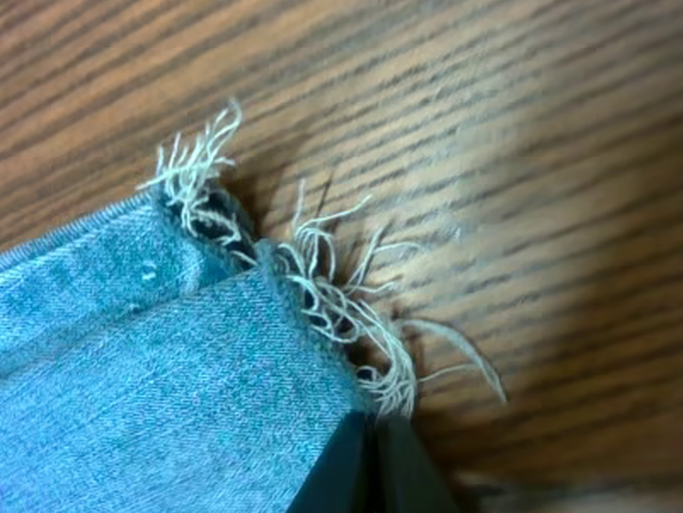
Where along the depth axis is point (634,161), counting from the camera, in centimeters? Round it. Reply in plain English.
The distance between the lens and point (634,161) is 8 centimeters.

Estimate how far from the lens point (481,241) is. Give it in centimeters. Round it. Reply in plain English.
The estimated depth of point (481,241) from the camera is 9 centimeters.

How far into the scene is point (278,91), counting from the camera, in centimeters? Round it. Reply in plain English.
Looking through the camera, point (278,91) is about 10 centimeters away.

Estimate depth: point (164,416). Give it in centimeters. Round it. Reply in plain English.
In camera coordinates, point (164,416) has a depth of 11 centimeters.

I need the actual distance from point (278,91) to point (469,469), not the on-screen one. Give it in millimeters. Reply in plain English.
As the crow flies, point (278,91) to point (469,469) is 75 millimeters.

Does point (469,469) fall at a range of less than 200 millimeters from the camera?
yes

